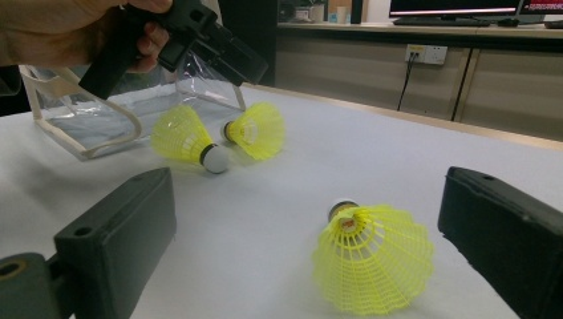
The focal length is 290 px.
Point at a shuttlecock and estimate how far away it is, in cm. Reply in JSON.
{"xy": [181, 138], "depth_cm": 29.6}
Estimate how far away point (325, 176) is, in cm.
29.3
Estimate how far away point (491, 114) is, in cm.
126.4
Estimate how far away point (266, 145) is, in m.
0.340
